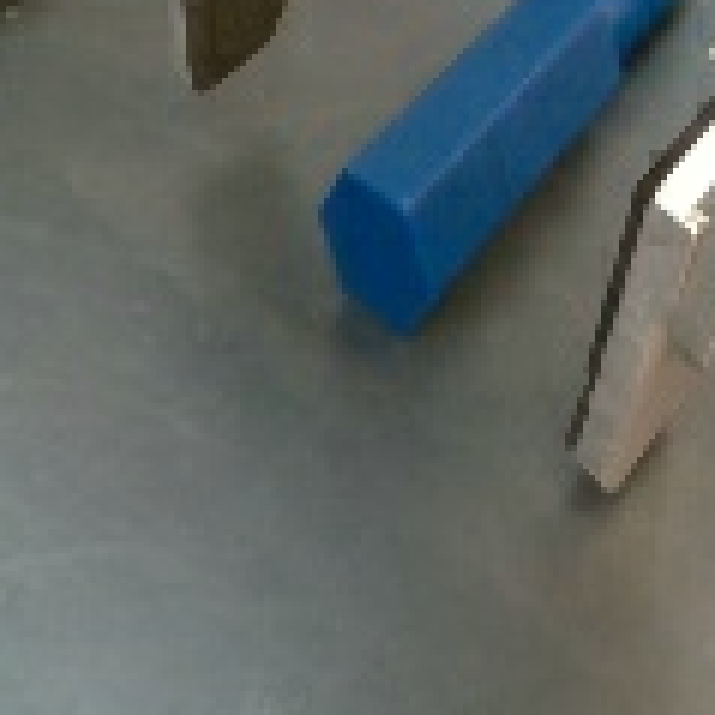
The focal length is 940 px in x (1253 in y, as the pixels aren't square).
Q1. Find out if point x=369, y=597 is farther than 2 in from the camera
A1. Yes.

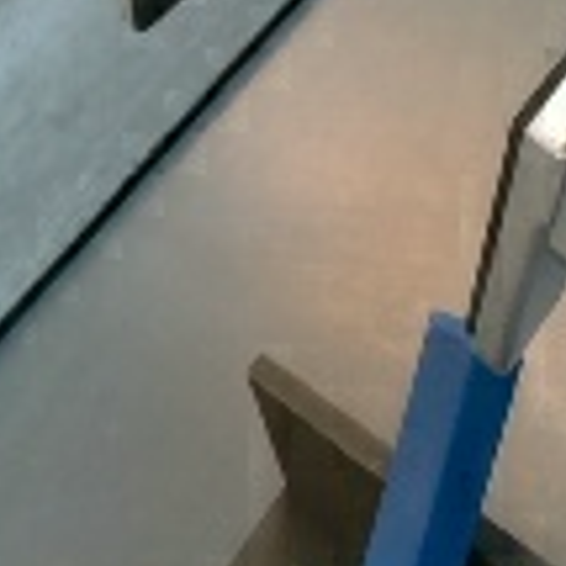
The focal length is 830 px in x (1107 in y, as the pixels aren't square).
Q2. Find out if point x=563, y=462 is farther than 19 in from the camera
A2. No.

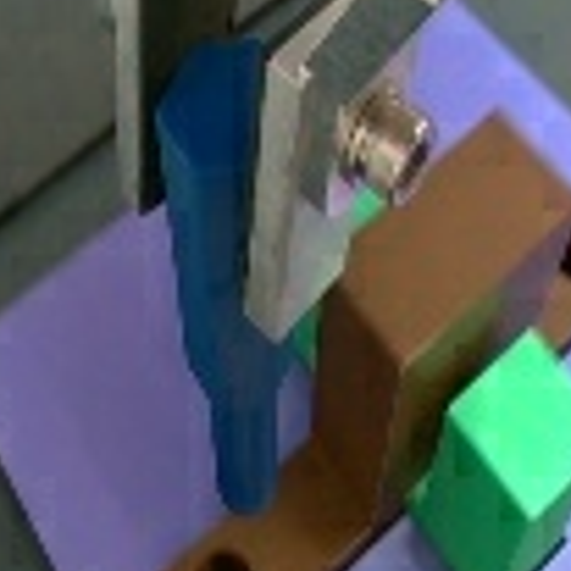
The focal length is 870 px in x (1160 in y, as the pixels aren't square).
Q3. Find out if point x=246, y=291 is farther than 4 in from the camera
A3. Yes.

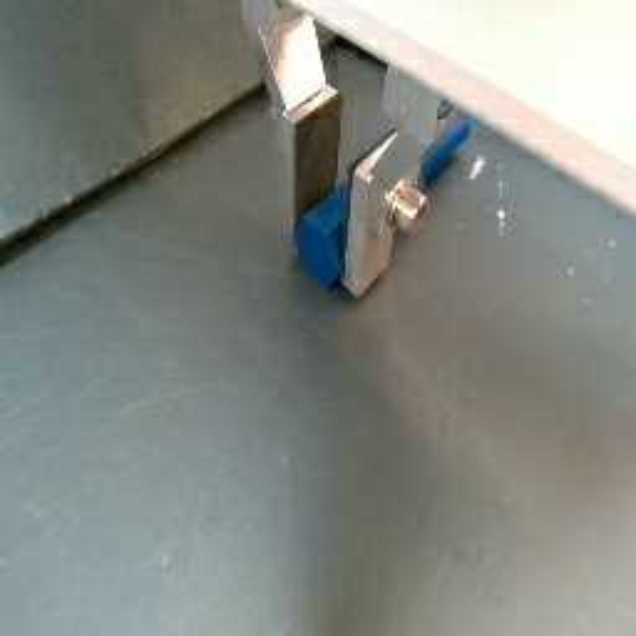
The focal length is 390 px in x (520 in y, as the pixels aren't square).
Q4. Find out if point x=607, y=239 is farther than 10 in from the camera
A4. No.

